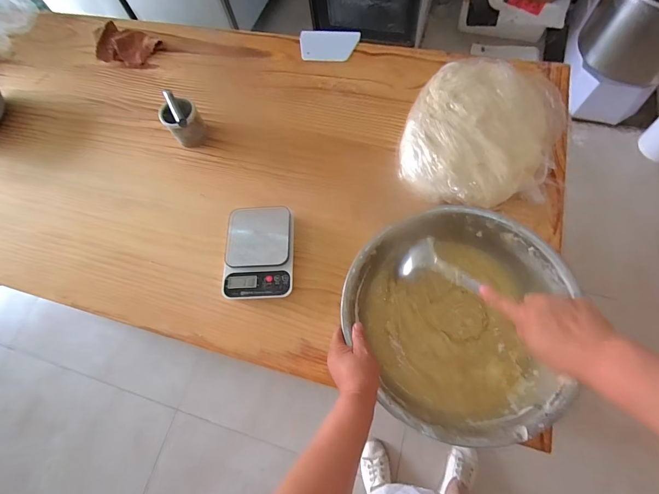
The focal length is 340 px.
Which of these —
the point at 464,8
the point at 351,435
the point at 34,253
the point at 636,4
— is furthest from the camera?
the point at 464,8

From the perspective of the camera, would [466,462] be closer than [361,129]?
No

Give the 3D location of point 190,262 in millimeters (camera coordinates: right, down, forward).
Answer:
(-262, 29, 633)

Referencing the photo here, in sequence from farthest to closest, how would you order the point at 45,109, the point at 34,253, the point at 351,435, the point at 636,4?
1. the point at 636,4
2. the point at 45,109
3. the point at 34,253
4. the point at 351,435

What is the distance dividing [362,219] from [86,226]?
1.774 ft

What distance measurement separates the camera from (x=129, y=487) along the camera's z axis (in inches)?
47.02

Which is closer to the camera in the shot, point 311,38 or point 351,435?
point 351,435

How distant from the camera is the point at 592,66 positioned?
1.14 metres

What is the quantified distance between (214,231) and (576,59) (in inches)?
54.08

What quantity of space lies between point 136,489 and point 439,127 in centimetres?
151.0

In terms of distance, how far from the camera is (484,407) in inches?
19.33

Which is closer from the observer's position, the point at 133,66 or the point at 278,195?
the point at 278,195

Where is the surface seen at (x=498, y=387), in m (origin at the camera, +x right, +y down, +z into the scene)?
(0.250, 0.208, 0.499)

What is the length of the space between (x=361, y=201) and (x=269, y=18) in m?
1.55

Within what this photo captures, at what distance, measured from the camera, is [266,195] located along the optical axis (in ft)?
2.25

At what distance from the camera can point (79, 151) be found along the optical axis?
728 mm

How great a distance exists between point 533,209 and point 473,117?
7.99 inches

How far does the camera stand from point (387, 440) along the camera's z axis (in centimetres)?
105.7

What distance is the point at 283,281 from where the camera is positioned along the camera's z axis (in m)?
0.59

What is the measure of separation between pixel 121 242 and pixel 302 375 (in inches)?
17.05

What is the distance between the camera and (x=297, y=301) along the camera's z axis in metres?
0.59

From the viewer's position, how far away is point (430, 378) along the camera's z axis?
514 millimetres

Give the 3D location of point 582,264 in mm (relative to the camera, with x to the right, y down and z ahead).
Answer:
(919, 65, 1225)
